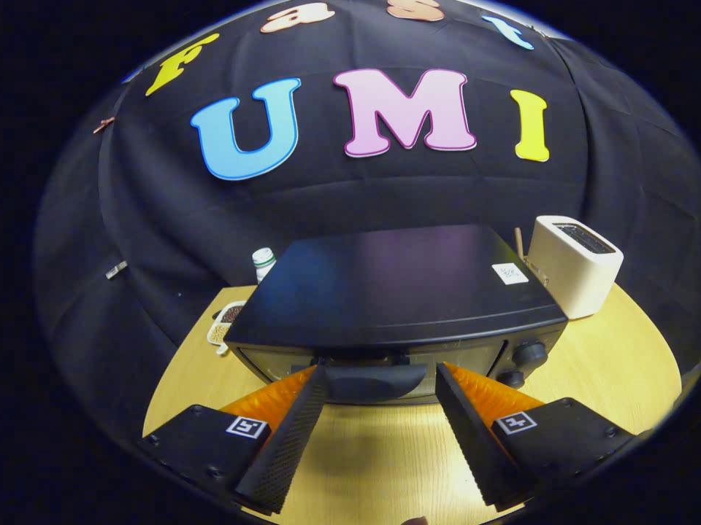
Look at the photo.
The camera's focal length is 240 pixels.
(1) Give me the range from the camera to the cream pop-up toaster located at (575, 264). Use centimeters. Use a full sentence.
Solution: The cream pop-up toaster located at (575, 264) has a depth from the camera of 27.1cm.
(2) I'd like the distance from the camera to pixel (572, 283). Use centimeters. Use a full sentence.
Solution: The distance between the lens and pixel (572, 283) is 28.0cm.
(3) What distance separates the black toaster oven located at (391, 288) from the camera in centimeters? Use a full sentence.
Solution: In this image, the depth of the black toaster oven located at (391, 288) is roughly 22.0cm.
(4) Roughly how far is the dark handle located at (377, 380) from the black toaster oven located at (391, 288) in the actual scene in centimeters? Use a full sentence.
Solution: Measured point to point, the dark handle located at (377, 380) and the black toaster oven located at (391, 288) are 10.1cm apart.
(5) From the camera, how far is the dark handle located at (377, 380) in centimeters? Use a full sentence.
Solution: The range from the camera to the dark handle located at (377, 380) is 14.6cm.
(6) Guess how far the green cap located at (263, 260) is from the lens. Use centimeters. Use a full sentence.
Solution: The distance from the camera to the green cap located at (263, 260) is 40.9cm.
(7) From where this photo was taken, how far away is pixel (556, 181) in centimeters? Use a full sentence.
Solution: In this image, the depth of pixel (556, 181) is roughly 61.0cm.
